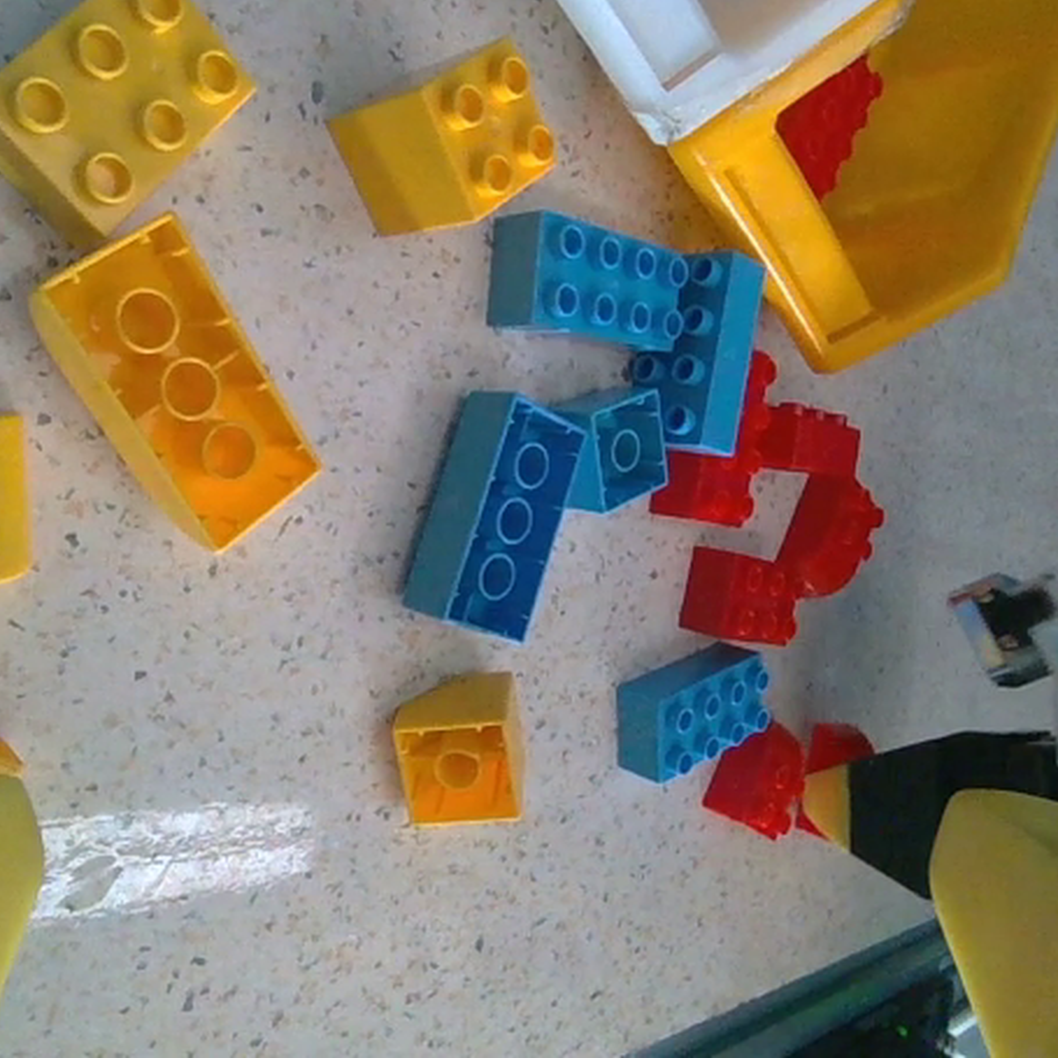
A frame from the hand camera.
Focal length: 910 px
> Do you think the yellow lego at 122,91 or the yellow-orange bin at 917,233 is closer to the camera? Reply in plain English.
The nearer to the camera, of the yellow lego at 122,91 and the yellow-orange bin at 917,233, is the yellow lego.
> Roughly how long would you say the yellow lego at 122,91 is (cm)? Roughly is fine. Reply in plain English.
The true length of the yellow lego at 122,91, not its pixel size, is 5 cm.
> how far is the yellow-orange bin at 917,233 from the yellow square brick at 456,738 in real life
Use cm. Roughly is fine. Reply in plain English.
The real-world distance between the yellow square brick at 456,738 and the yellow-orange bin at 917,233 is approximately 25 cm.
